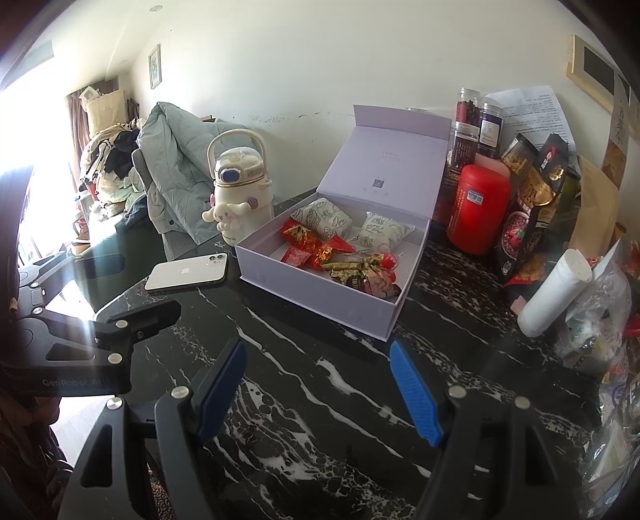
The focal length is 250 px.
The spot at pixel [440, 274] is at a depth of 0.360 m.
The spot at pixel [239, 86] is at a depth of 0.808 m.
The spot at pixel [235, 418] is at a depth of 0.201 m.
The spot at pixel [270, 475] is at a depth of 0.159 m.
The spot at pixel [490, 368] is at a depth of 0.227 m.
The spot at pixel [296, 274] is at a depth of 0.284 m.
